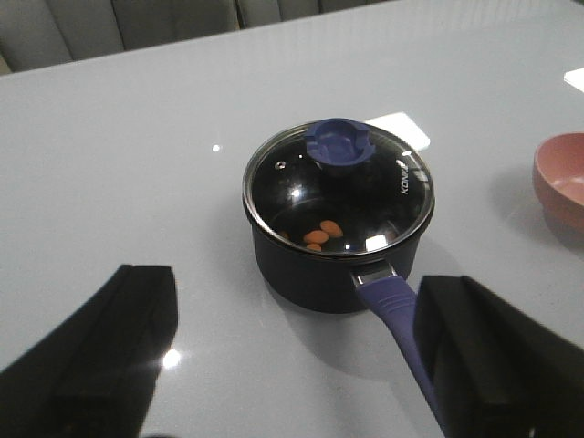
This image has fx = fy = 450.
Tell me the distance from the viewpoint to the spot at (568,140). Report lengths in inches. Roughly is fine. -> Around 20 in
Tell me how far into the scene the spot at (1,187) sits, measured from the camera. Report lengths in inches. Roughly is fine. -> Around 22 in
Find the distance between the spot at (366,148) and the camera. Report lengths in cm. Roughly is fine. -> Around 37 cm
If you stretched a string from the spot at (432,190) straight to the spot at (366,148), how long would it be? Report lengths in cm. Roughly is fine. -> Around 8 cm
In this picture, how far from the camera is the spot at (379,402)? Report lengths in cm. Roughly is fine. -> Around 37 cm
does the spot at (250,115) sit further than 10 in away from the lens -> Yes
